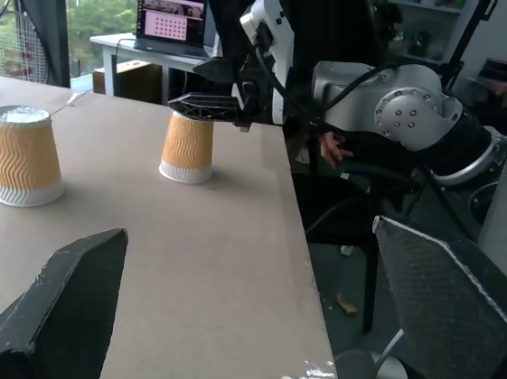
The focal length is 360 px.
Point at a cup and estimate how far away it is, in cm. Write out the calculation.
Position in the image: (25, 162)
Opposite edges: (23, 106), (29, 206)
Size in pixels = √((29 - 23)² + (206 - 106)²) = 100 px
Physical size ≈ 9.9 cm
Distance from the camera = focal length · physical size / size in pixels = 360 · 9.9 / 100 = 35.6 cm
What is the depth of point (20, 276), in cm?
27.7
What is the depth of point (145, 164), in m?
0.47
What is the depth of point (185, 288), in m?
0.30
